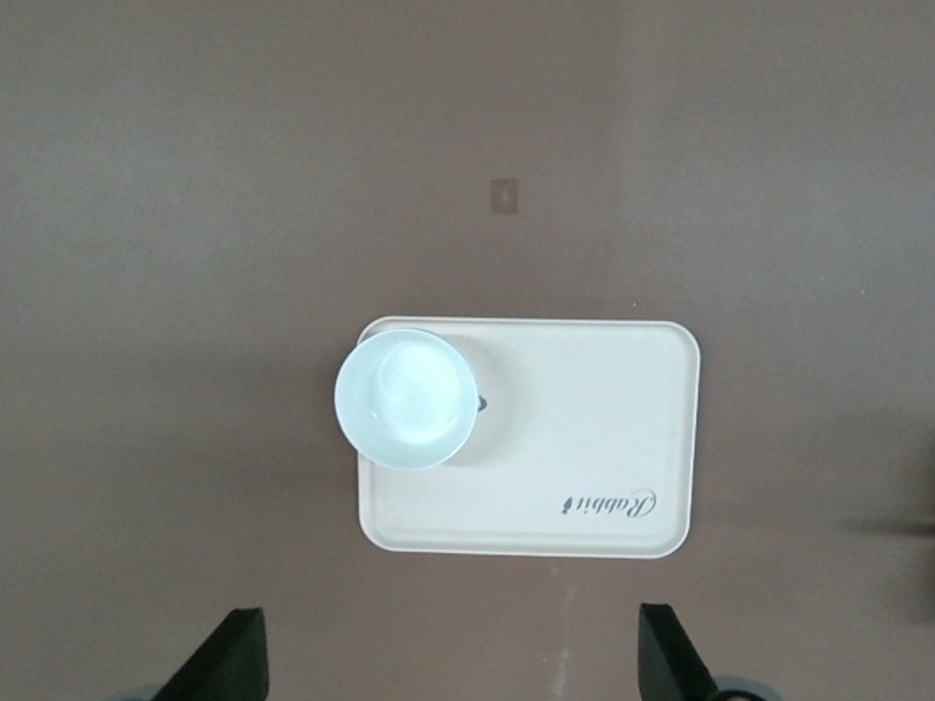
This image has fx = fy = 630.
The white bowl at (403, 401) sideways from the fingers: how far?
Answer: Roughly 7.2 cm to the left.
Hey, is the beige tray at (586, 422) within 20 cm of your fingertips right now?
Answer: No.
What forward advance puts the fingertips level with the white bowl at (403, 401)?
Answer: Roughly 39.7 cm.
